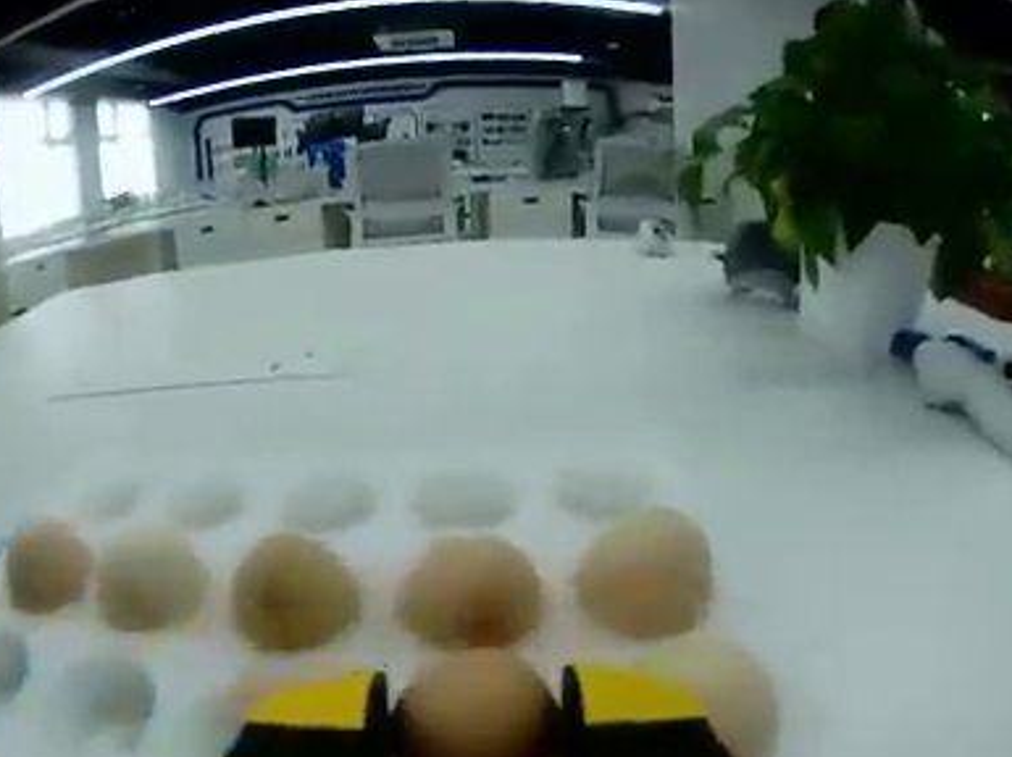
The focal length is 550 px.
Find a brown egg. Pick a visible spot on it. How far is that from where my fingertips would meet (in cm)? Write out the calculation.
Where the fingertips would meet: at (521, 638), depth: about 12.8 cm
Brown egg: at (471, 592), depth: about 14.2 cm
Forward = object depth - fingertip depth = 14.2 - 12.8 = 1.4 cm
Right of the fingertips: about -1.2 cm
Down from the fingertips: about -0.8 cm
Total distance = sqrt(forward^2 + right^2 + down^2) = sqrt(1.4^2 + (-1.2)^2 + (-0.8)^2) = 2.0 cm
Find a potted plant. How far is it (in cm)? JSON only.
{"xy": [892, 164], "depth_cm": 30.2}
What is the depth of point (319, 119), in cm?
486.1
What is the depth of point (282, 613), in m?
0.14
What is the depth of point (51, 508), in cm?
25.2
